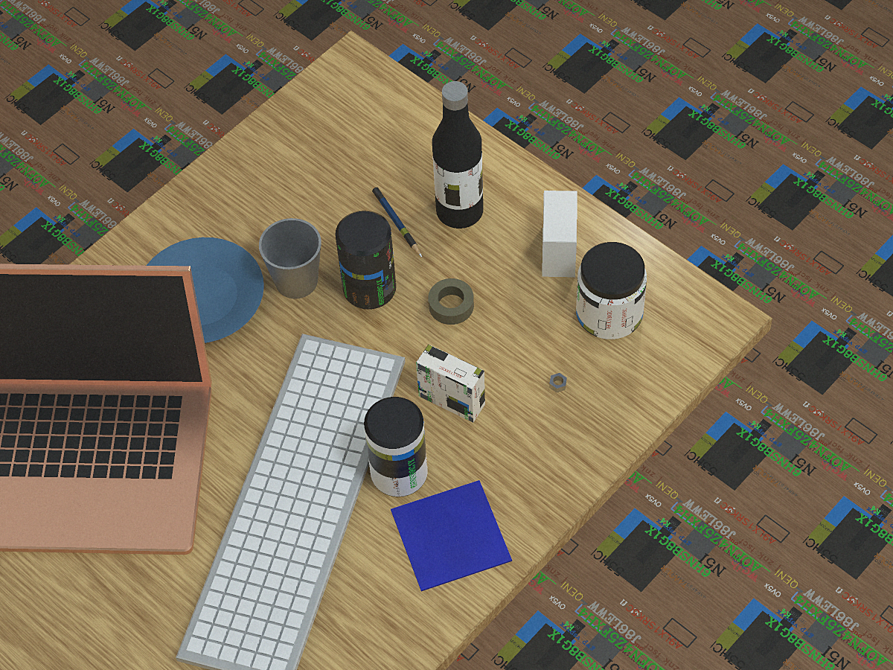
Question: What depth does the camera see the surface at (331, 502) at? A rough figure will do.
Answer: 2.1 m

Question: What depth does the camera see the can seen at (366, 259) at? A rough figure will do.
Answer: 2.2 m

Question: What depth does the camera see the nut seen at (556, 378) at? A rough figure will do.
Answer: 2.2 m

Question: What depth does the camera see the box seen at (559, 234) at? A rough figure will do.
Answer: 2.3 m

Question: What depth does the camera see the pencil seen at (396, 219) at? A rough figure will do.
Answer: 2.4 m

